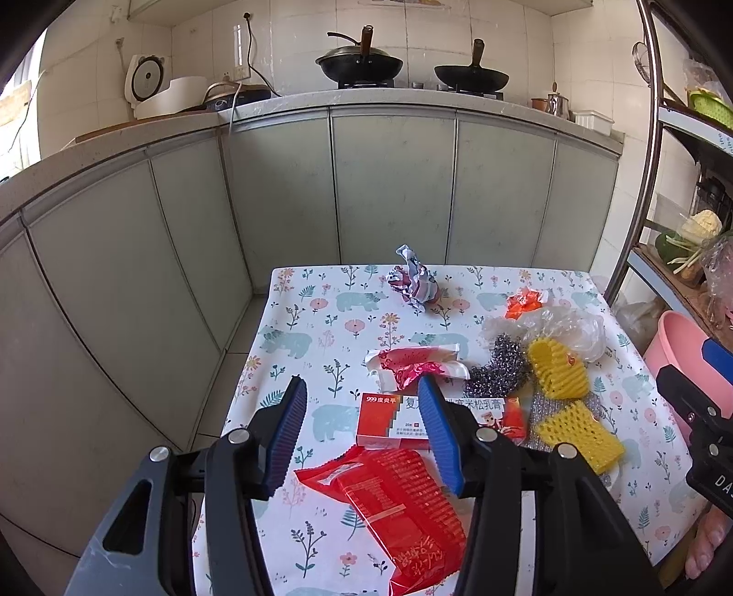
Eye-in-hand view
I want to know how far the spot at (264, 544) is from the camera. I need it in centimeters.
14.2 cm
Can you tell me whether the spot at (197, 204) or the spot at (388, 373) is closer to the camera?
the spot at (388, 373)
Ranking the spot at (292, 136) and the spot at (468, 323) by distance from the camera, which comes out farther?
the spot at (292, 136)
Is the spot at (300, 248) more distant from the camera than 60 cm?
yes
What depth does the camera see the spot at (373, 463) at, in centimeters?
17.3 cm
Please estimate how far the spot at (292, 136) lies from the spot at (388, 373). I need it in centimeters.
82.3 cm
Can you estimate how far the spot at (197, 204) is from the spot at (264, 544), in centimeters?
81.7 cm
